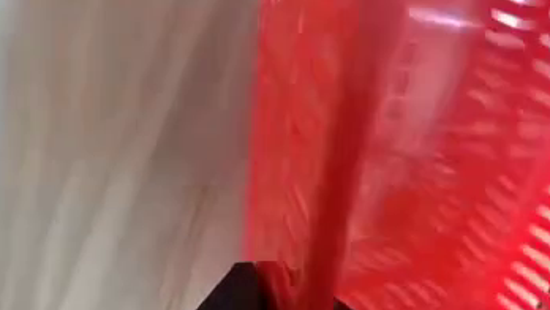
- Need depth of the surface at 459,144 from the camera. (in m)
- Approximately 0.143m.
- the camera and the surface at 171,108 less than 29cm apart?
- Yep.
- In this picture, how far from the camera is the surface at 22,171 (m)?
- Approximately 0.113m.
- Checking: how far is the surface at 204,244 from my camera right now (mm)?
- Approximately 144mm.
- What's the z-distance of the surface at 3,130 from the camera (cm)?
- Approximately 10.8cm.
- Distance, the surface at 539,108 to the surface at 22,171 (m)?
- Approximately 0.135m.
